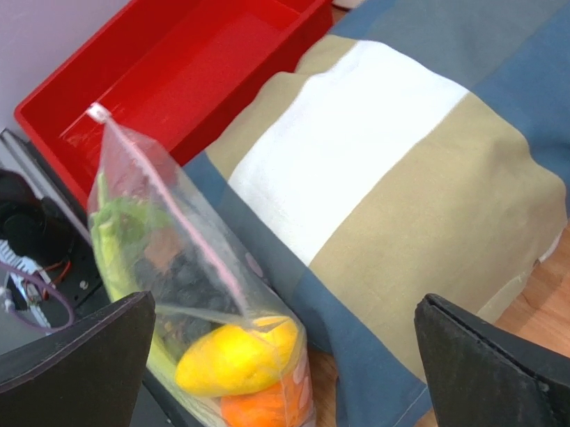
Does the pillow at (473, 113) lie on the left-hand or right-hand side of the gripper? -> right
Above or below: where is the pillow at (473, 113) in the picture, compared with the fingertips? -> above
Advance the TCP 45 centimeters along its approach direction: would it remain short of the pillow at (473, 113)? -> no
